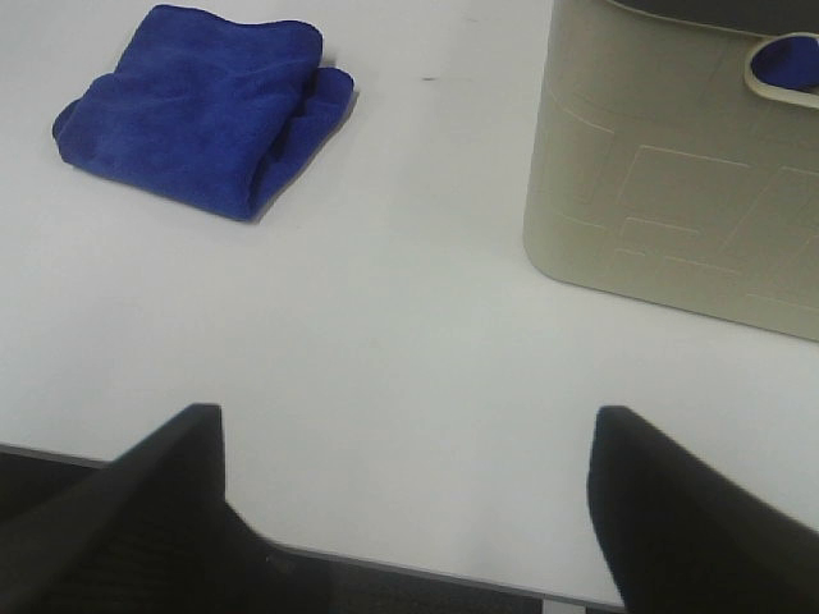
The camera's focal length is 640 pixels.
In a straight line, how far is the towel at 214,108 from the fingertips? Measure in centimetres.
38.5
